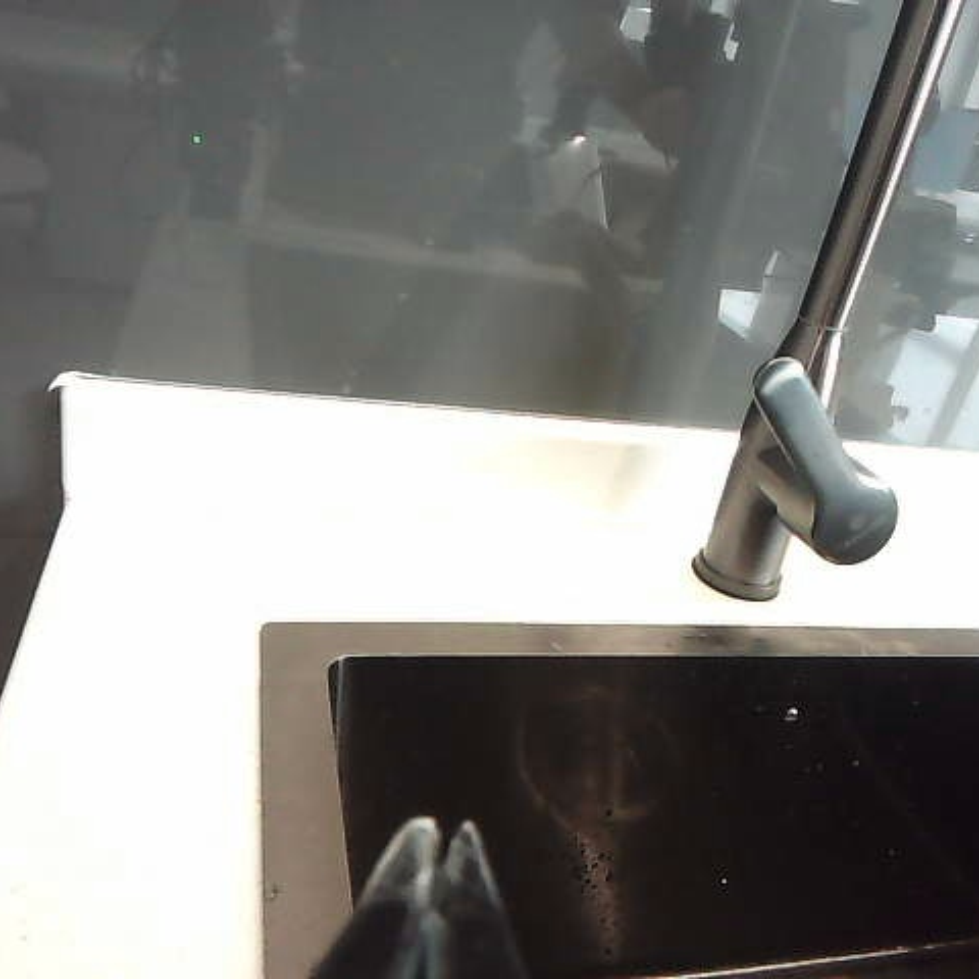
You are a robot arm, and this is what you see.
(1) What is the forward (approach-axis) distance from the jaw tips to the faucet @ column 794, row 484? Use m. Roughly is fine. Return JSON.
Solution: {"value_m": 0.30}
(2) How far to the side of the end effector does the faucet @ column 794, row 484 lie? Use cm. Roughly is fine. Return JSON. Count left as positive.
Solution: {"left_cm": -12}
